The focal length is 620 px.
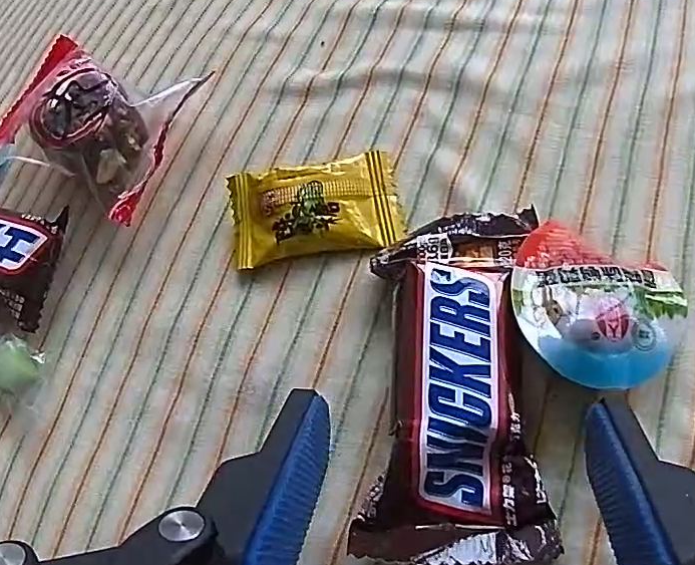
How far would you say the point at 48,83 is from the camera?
0.191 meters

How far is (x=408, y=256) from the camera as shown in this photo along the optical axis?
0.146m

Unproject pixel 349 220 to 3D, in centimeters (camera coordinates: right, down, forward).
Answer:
(0.0, -1.6, 16.2)

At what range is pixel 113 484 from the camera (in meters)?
0.151

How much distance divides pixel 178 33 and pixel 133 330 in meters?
0.124

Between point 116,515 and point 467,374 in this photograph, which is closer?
point 467,374

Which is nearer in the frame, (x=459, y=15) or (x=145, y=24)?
(x=459, y=15)

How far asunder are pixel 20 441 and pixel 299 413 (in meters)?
0.111

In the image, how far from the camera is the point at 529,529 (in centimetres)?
11.4

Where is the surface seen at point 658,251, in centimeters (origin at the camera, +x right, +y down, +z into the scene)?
(7.7, -0.7, 14.1)

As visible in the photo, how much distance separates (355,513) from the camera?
13.4 centimetres

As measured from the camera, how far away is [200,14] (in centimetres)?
22.8

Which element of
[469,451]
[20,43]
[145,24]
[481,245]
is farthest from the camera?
[20,43]

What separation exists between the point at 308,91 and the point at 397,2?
0.047m

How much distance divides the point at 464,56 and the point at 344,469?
0.417 feet

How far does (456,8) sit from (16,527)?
21.6cm

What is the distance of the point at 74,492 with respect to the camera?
0.153 metres

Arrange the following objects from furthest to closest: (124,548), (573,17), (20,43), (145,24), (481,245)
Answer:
(20,43) > (145,24) > (573,17) > (481,245) > (124,548)

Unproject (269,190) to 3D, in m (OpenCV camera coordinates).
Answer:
(-0.021, -0.025, 0.165)

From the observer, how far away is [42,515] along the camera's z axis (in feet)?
0.498

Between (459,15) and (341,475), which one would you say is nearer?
(341,475)

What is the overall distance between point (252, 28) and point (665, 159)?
15.1 cm

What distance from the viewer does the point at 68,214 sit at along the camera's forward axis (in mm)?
199
